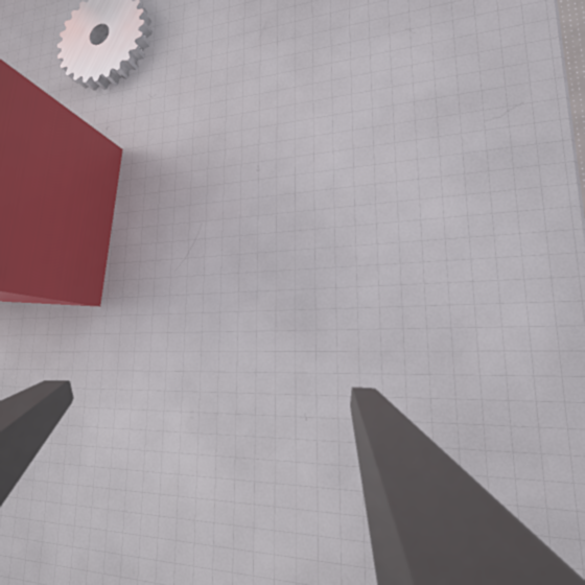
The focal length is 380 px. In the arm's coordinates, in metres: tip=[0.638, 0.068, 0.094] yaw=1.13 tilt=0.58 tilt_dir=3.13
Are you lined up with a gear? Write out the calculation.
Gear: at (112, 53)
Where the gripper would land: (297, 374)
Gap right in the image: about -0.107 m
Gap up in the image: about 0.172 m
Image right, in the arm's axes = (cos(yaw), sin(yaw)) = (cos(1.13), sin(1.13)) = (0.427, 0.904)
Image up, in the arm's axes = (-sin(yaw), cos(yaw)) = (-0.904, 0.427)
Move = gap right * image right + gap up * image up = -0.107 * (0.427, 0.904) + 0.172 * (-0.904, 0.427) = (-0.201, -0.023) m
Target = tip + move = (0.638, 0.068) + (-0.201, -0.023) = (0.437, 0.045) m
Length of the move = sqrt((-0.201)^2 + (-0.023)^2) = 0.202 m
Lined up (within 0.02 m)? 0.202 >= 0.02, so no
